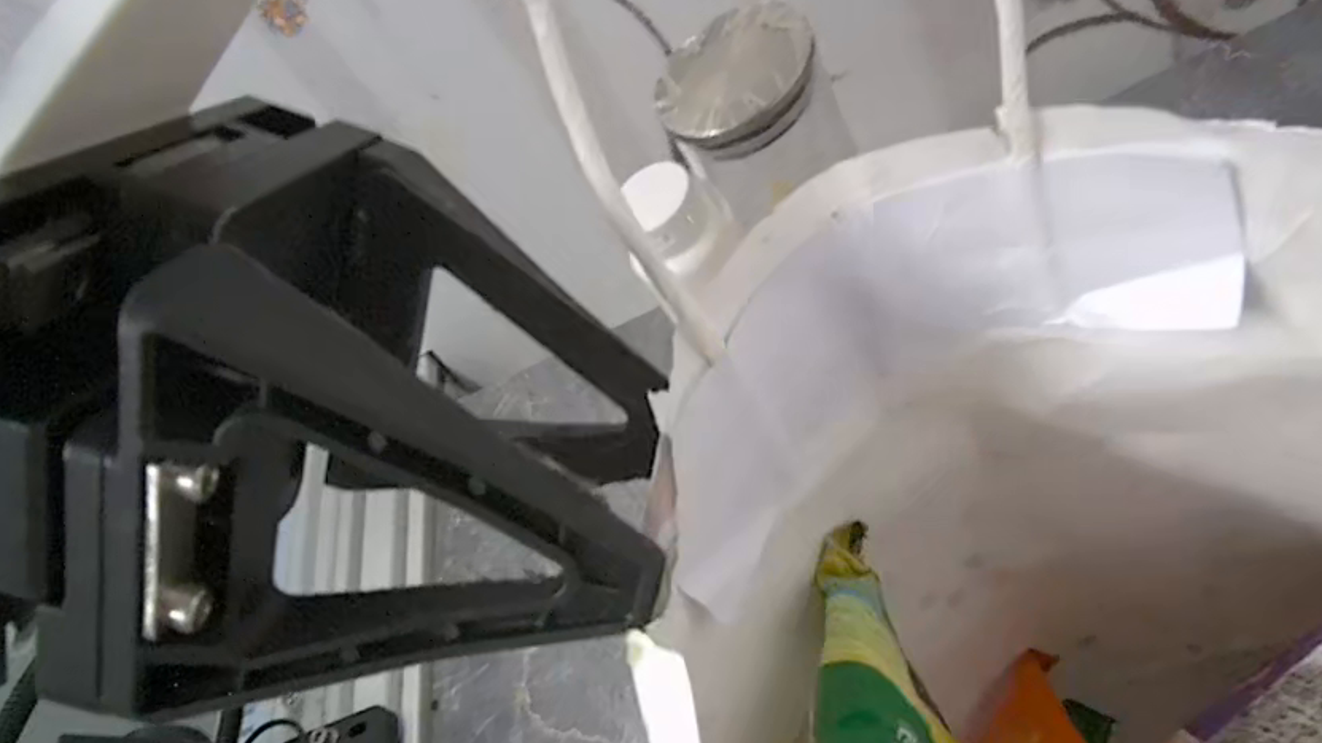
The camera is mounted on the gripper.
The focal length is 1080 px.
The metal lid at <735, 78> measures 6.7 cm across.
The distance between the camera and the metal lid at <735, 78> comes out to 42.4 cm.
